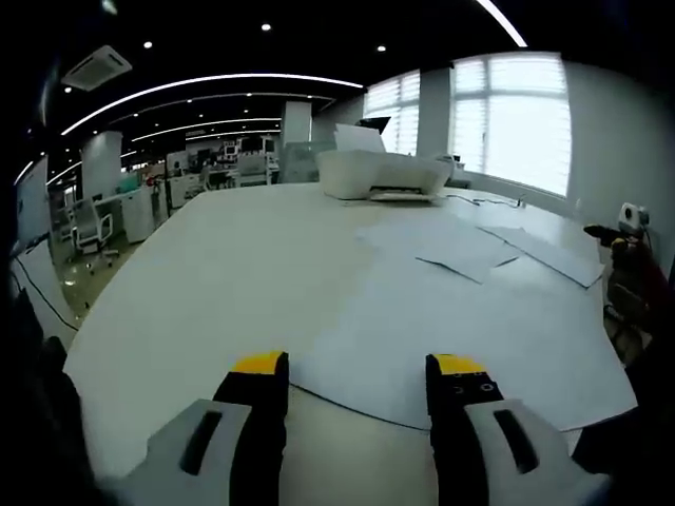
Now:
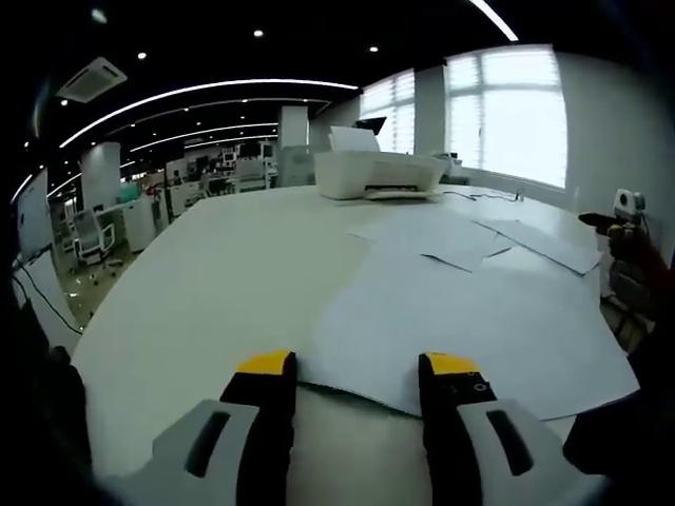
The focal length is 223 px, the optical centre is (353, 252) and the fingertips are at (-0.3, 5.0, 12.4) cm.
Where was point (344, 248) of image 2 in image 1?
[350, 251]
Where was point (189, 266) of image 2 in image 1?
[187, 264]
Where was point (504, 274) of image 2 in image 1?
[510, 284]
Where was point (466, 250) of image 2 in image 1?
[473, 258]
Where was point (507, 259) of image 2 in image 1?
[514, 269]
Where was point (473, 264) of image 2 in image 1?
[480, 273]
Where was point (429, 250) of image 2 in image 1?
[436, 256]
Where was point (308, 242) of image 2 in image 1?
[312, 244]
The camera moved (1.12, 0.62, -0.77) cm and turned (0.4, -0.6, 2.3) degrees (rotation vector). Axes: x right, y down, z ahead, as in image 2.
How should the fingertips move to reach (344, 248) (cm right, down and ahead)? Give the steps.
In image 1: (350, 251)
Lens distortion: small
Without the rotation = (350, 251) rotated by (-0.4, 0.6, -2.3) degrees = (352, 253)
Shift in x = 352 - 344 = 8 px, too small to triangulate
Depth ≈ 29.6 cm
Right of the camera = (x - centre x) * depth / focal length = (344 - 353) * 29.6 / 223 = -1.2 cm
Down from the camera = (y - centre y) * depth / focal length = (248 - 252) * 29.6 / 223 = -0.5 cm
From the fingertips = (right, down, depth) - fingertips = (-1.2, -0.5, 29.6) - (-0.3, 5.0, 12.4) = (-0.9, -5.5, 17.2) cm
Between the fingers? no
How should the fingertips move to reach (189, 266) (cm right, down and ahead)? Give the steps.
In image 1: (187, 264)
Lens distortion: too large to triangulate
Depth ≈ 23.1 cm
Right of the camera ≈ -21.4 cm
Down from the camera ≈ 1.8 cm
From the fingertips = (right, down, depth) - fingertips = (-21.4, 1.8, 23.1) - (-0.3, 5.0, 12.4) = (-21.1, -3.2, 10.7) cm
Between the fingers? no
